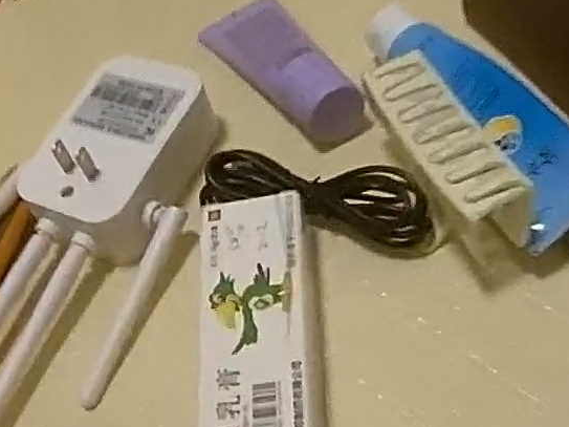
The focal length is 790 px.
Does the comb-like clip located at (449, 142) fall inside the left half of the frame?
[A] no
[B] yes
[A] no
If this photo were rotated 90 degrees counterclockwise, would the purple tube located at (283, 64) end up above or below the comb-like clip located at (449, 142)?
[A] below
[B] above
[A] below
